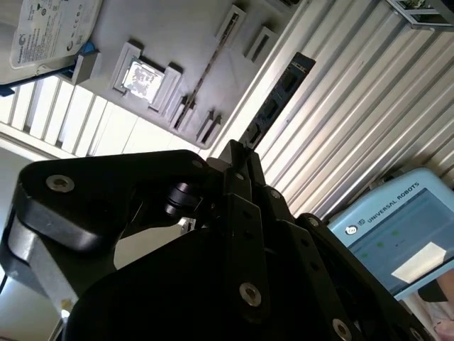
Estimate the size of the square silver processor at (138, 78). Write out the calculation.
Real size ≈ 3.8 cm
Opposite edges: (126, 72), (158, 88)
Size in pixels = √((158 − 126)² + (88 − 72)²) = 36 px
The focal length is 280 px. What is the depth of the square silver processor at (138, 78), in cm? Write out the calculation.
Distance = focal length × real size ÷ size in pixels = 280 × 3.8 ÷ 36 = 29.6 cm
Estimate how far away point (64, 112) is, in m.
0.340
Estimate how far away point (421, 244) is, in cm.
41.1
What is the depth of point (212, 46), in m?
0.300
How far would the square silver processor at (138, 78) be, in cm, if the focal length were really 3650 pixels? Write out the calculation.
Distance = focal length × real size ÷ size in pixels = 3650 × 3.8 ÷ 36 = 385.3 cm
